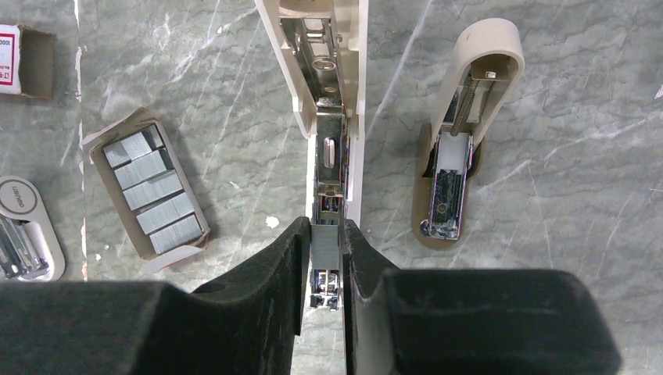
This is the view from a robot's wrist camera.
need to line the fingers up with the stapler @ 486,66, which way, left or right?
Right
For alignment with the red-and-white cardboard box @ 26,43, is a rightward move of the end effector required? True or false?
False
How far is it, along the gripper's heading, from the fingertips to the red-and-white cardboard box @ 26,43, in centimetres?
Roughly 9.2 cm
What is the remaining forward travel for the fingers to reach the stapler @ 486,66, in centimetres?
Roughly 2.6 cm
